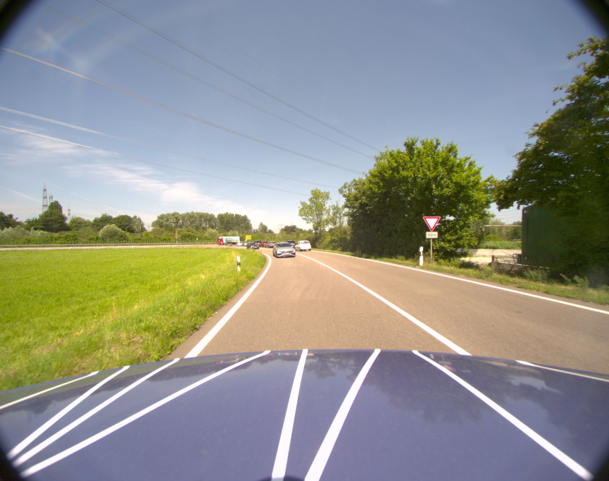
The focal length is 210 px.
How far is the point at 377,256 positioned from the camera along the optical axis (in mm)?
16029

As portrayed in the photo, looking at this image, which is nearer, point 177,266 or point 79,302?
point 79,302

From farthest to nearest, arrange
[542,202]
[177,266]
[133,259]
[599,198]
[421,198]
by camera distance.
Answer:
[133,259] → [177,266] → [421,198] → [542,202] → [599,198]

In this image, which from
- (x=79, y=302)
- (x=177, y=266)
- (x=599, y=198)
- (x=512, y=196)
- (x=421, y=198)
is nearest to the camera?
(x=599, y=198)

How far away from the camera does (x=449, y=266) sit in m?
11.7

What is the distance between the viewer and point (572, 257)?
6671 mm

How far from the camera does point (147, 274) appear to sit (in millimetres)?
17076

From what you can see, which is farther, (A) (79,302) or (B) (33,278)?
(B) (33,278)

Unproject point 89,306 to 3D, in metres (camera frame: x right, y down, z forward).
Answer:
(-9.16, 2.70, 9.06)

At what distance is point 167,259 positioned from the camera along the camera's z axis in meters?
29.6

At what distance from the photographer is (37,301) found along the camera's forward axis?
9952 mm

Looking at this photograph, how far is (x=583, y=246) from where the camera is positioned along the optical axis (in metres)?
6.22

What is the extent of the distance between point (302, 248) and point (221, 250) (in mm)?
27710

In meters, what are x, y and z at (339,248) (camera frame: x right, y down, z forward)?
(4.47, 0.75, 28.02)

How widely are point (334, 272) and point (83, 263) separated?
30043 millimetres

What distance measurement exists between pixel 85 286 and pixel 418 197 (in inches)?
771

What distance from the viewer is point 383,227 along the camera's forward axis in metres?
17.6

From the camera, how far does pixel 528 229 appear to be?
19500 mm

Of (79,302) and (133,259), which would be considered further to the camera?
(133,259)

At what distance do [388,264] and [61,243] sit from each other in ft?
318

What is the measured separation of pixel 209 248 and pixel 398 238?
51.4m

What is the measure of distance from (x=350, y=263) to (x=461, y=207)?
7076 mm

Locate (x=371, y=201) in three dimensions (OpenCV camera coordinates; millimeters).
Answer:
(5197, -3316, 16987)
